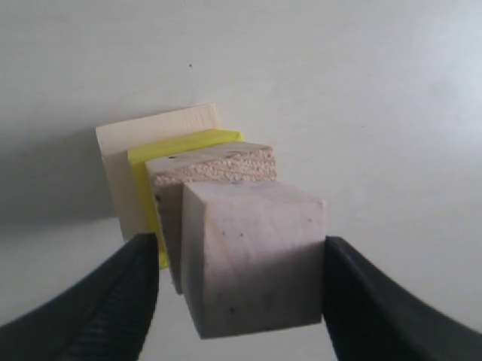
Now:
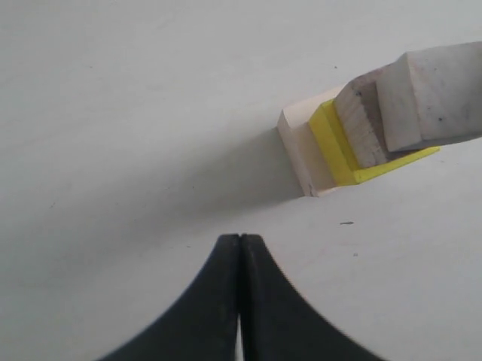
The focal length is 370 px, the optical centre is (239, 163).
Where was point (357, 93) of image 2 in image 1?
[155, 197]
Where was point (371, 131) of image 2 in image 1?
[165, 251]
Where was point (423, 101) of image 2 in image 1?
[215, 282]
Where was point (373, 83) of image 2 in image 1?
[180, 185]
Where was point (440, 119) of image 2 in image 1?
[231, 309]
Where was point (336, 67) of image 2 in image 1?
[189, 67]
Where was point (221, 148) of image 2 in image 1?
[17, 143]
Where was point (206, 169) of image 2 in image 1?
out of view
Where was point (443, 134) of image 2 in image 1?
[231, 332]
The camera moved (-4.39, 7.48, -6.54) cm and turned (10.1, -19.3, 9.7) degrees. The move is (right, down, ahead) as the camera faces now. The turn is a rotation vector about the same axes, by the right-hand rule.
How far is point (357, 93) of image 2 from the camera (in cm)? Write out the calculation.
Same point in image 1: (155, 197)
Lens distortion: small
Without the rotation = (155, 197) rotated by (-10.1, 19.3, -9.7) degrees = (293, 267)
Parallax in y = 267 - 93 = 174 px
Pixels from centre = 267 - 163 = 104 px
Depth = (focal length * move down - pixels from centre * move ahead) / parallax = (370 * 7.48 - 104 * (-6.54)) / 174 = (2767.6 - (-680.16)) / 174 = 3447.76 / 174 = 19.8 cm
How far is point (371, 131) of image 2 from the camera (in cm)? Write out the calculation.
Same point in image 1: (165, 251)
Lens distortion: small
Without the rotation = (165, 251) rotated by (-10.1, 19.3, -9.7) degrees = (313, 325)
Parallax in y = 325 - 131 = 194 px
Pixels from centre = 325 - 163 = 162 px
Depth = (focal length * move down - pixels from centre * move ahead) / parallax = (370 * 7.48 - 162 * (-6.54)) / 194 = (2767.6 - (-1059.48)) / 194 = 3827.08 / 194 = 19.7 cm
